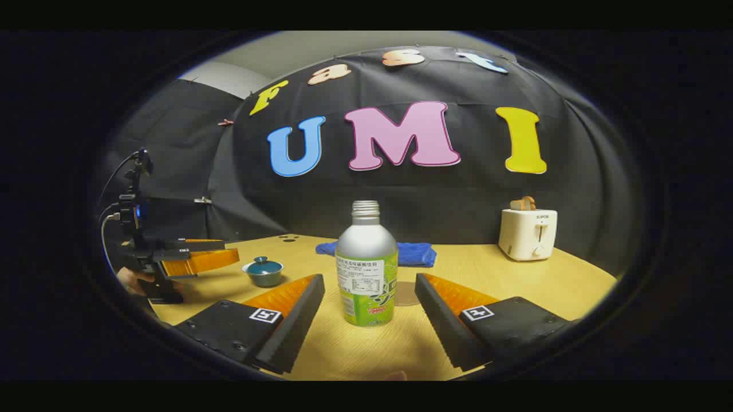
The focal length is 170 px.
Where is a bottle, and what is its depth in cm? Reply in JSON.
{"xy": [366, 269], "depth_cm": 17.2}
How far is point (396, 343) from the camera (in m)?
0.16
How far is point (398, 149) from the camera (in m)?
0.52
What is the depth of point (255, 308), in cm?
7.0
